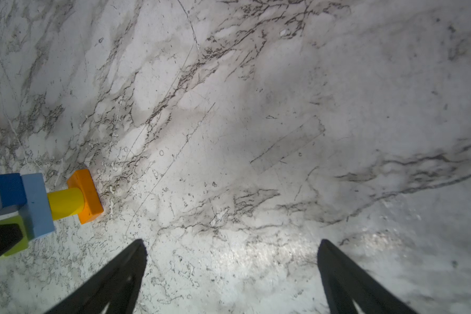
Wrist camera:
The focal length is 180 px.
[INFO] distance, fingertips to the yellow cylinder: 21.3cm
[INFO] the yellow-green block at pixel x=22, y=245 distance from fingertips: 20.8cm
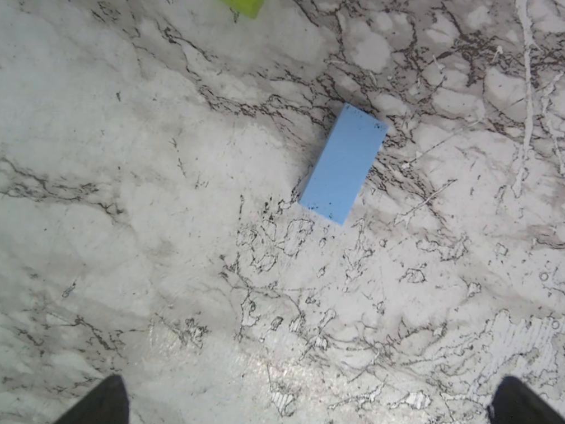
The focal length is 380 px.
[INFO] distance, fingertips to the light blue block: 14.3cm
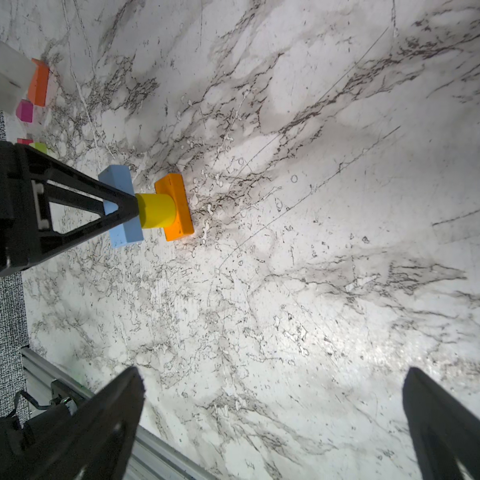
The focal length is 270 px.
[INFO] distance, fingertips to the yellow cylinder: 19.4cm
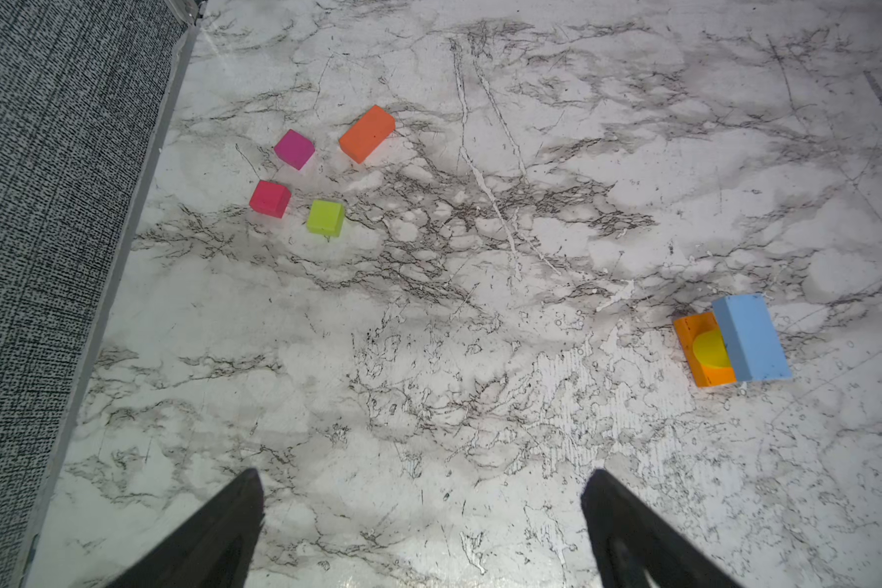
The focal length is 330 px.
[INFO] distance, fingertips to the light blue block at pixel x=751, y=342: 28.7cm
